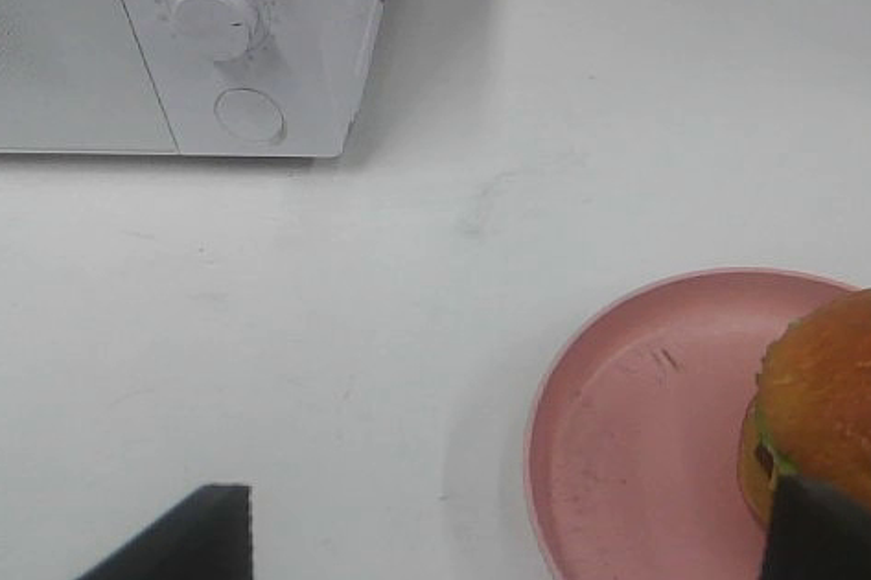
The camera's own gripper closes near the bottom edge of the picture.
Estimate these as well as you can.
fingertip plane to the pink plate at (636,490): 0.235 meters
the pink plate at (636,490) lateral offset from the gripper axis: Right 0.059 meters
